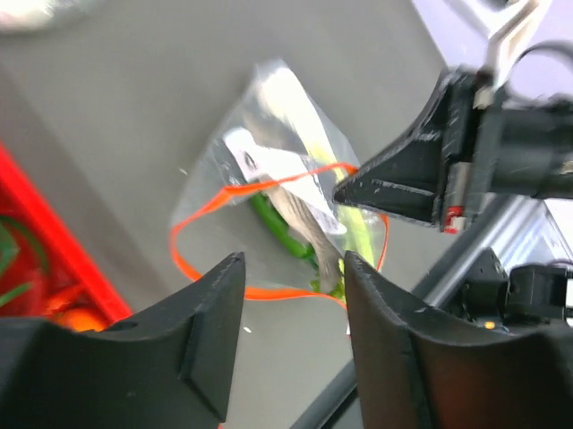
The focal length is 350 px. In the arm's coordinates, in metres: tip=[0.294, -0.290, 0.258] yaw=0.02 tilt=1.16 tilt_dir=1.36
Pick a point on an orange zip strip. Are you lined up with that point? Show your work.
Orange zip strip: at (188, 270)
Spot straight below the gripper: (186, 281)
Gap right in the picture ≈ 0.000 m
Gap up in the picture ≈ 0.012 m
Picture right, in the arm's axes = (cos(yaw), sin(yaw)) = (cos(0.02), sin(0.02)) = (1.000, 0.020)
Picture up, in the arm's axes = (-sin(yaw), cos(yaw)) = (-0.020, 1.000)
Move = gap right × picture right + gap up × picture up = 0.000 × (1.000, 0.020) + 0.012 × (-0.020, 1.000) = (0.000, 0.012) m
Target = tip + move = (0.294, -0.290) + (0.000, 0.012) = (0.294, -0.278) m
Length of the move = √(0.000² + 0.012²) = 0.012 m
Lined up (within 0.02 m)? 0.012 < 0.02, so yes
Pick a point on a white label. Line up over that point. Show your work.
White label: at (257, 161)
Spot straight below the gripper: (186, 281)
Gap right in the picture ≈ 0.027 m
Gap up in the picture ≈ 0.091 m
Picture right, in the arm's axes = (cos(yaw), sin(yaw)) = (cos(0.02), sin(0.02)) = (1.000, 0.020)
Picture up, in the arm's axes = (-sin(yaw), cos(yaw)) = (-0.020, 1.000)
Move = gap right × picture right + gap up × picture up = 0.027 × (1.000, 0.020) + 0.091 × (-0.020, 1.000) = (0.025, 0.092) m
Target = tip + move = (0.294, -0.290) + (0.025, 0.092) = (0.319, -0.198) m
Length of the move = √(0.025² + 0.092²) = 0.095 m
Already lined up (within 0.02 m)? 0.095 ≥ 0.02, so no
